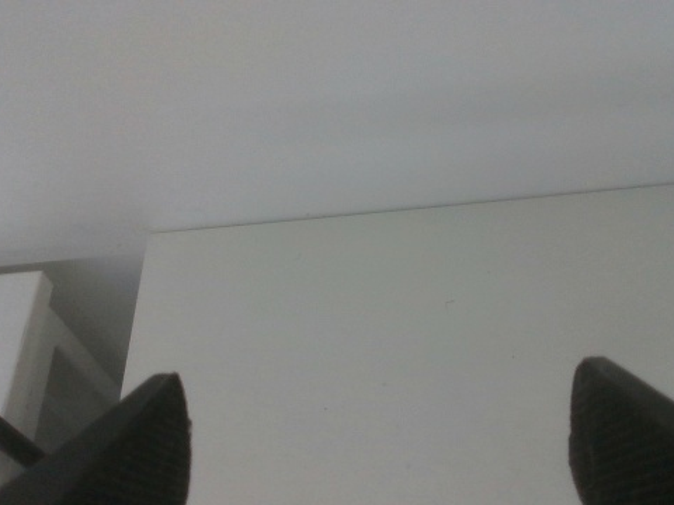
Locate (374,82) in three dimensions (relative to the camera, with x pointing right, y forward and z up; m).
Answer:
(0.031, 0.524, 0.141)

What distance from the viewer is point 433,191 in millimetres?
629

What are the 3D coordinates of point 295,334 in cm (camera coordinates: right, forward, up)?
(-3.8, 58.2, -7.5)

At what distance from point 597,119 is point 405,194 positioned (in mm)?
190

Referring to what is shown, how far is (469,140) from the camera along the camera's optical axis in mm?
578

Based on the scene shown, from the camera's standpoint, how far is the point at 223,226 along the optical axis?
67.4 cm

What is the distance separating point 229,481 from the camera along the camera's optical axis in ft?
1.650

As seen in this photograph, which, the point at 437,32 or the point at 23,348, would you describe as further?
the point at 23,348

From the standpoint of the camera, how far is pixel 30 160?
0.582 meters

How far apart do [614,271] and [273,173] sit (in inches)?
13.07

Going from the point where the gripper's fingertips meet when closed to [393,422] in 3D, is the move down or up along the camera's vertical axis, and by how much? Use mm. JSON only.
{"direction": "down", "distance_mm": 110}

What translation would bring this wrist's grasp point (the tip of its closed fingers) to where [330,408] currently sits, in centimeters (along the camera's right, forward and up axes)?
(-1.5, 41.3, -10.2)

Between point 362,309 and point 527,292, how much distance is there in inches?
6.01

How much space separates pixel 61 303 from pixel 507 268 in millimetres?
510

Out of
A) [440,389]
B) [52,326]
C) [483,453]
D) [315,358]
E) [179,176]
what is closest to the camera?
[483,453]

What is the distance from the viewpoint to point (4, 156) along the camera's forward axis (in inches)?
22.76

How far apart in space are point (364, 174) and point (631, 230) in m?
0.266

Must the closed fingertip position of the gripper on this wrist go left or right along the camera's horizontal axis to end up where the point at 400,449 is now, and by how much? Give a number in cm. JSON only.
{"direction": "right", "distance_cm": 4.1}

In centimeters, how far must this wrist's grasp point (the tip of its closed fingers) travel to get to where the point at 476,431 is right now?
41.2

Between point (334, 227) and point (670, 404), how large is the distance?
1.870 feet

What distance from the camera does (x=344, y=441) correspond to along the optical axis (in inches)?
20.13

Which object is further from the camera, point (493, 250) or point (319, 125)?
point (493, 250)

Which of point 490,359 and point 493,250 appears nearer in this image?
point 490,359

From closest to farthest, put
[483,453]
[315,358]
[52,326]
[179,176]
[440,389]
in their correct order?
[483,453] → [440,389] → [315,358] → [179,176] → [52,326]

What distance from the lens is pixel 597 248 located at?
0.599 meters

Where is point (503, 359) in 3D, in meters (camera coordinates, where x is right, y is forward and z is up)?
(0.142, 0.538, -0.092)

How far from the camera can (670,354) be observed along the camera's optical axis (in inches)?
20.47
